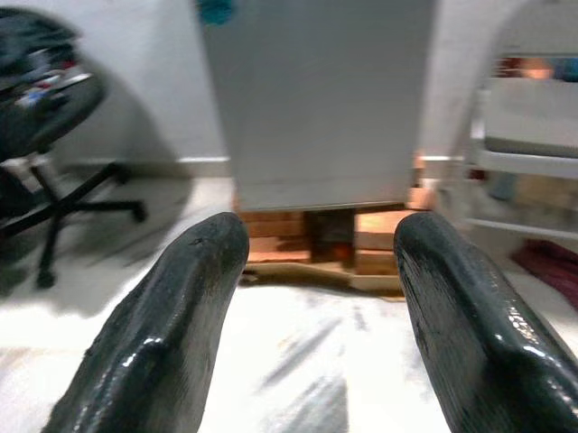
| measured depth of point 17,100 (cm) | 88.7 |
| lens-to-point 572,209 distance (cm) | 112.6 |
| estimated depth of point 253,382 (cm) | 81.9 |
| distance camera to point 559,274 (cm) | 94.2 |
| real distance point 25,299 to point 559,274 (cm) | 148.0 |
